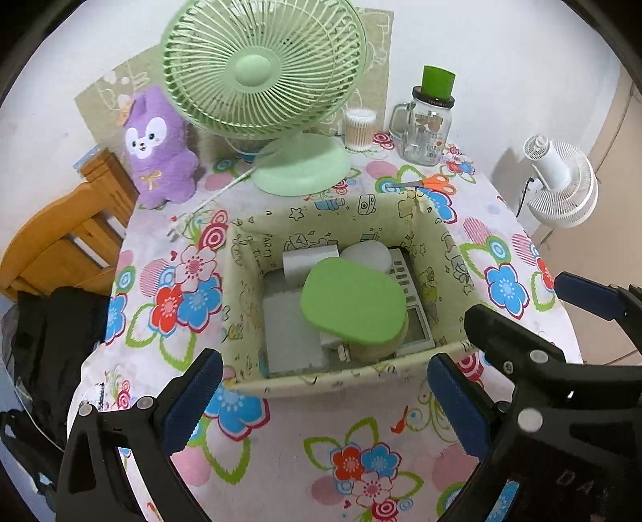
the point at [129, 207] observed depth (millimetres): 390
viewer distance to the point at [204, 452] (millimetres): 197
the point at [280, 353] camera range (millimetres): 214
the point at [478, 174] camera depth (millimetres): 386
